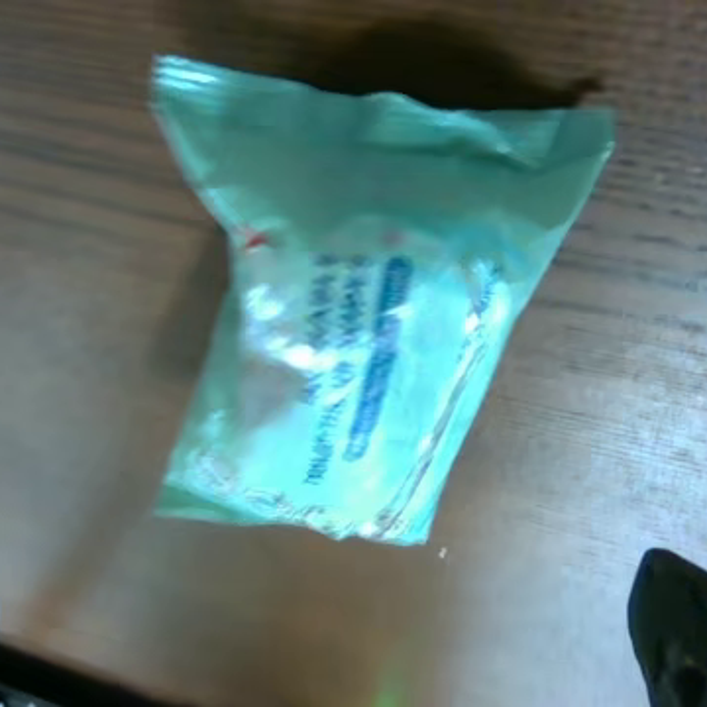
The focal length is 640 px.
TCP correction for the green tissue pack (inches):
right: 0.6, then up: 1.9
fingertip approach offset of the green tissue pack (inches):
1.6
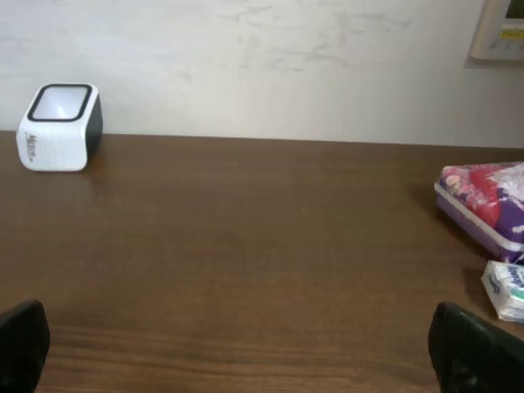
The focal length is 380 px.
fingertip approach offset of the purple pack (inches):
9.7
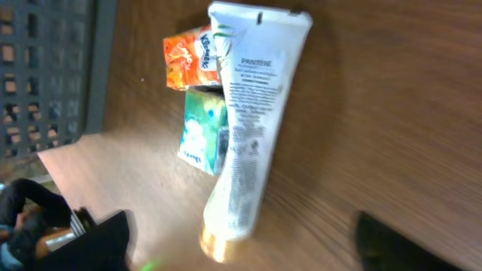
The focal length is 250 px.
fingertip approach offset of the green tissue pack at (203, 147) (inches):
5.2
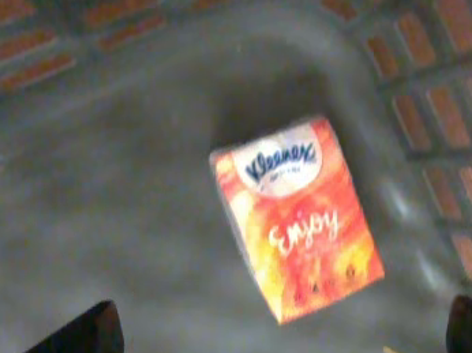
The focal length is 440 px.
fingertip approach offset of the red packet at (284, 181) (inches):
3.4
